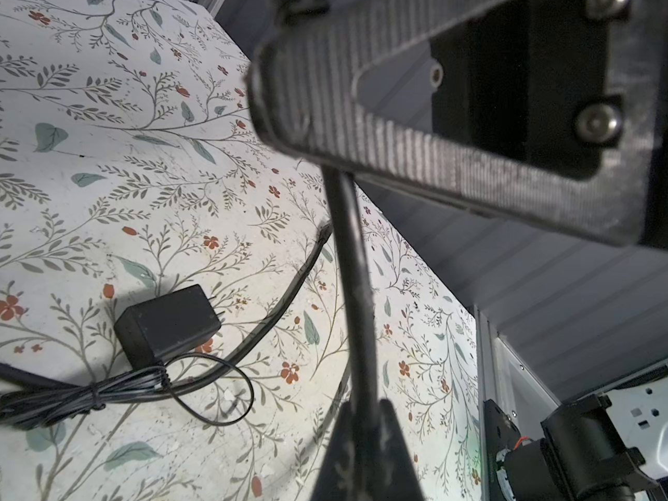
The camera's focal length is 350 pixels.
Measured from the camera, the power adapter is 0.214 m away.
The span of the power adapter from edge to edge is 0.036 m.
